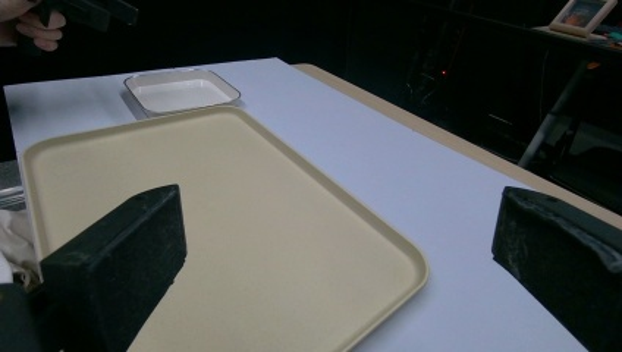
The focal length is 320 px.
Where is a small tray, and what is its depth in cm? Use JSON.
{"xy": [169, 91], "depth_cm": 53.6}
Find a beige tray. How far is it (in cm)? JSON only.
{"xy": [301, 270], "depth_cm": 27.2}
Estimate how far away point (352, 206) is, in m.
0.34
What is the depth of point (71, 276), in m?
0.05
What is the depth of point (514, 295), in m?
0.28
